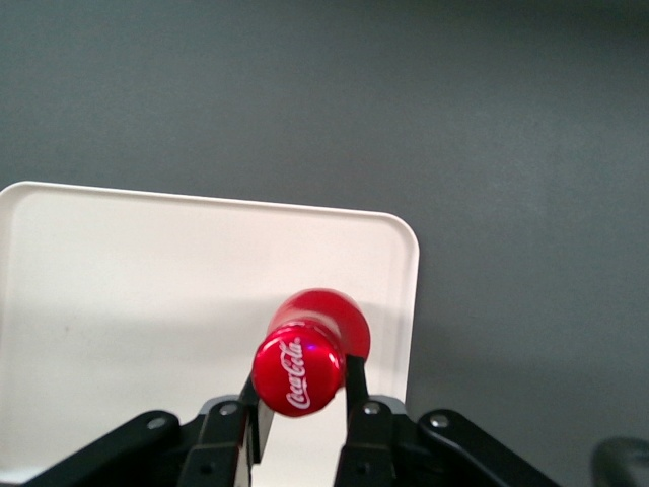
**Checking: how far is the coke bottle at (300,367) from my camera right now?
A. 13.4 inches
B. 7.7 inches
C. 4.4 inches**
C.

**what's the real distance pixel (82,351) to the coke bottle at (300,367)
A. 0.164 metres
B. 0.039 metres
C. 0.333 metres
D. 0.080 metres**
C.

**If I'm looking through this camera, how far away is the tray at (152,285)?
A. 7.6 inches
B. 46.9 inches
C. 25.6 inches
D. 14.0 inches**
D.

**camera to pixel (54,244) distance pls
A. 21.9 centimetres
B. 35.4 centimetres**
B.

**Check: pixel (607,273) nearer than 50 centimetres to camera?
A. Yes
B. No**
A.

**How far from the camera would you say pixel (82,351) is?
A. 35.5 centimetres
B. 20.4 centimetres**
A.

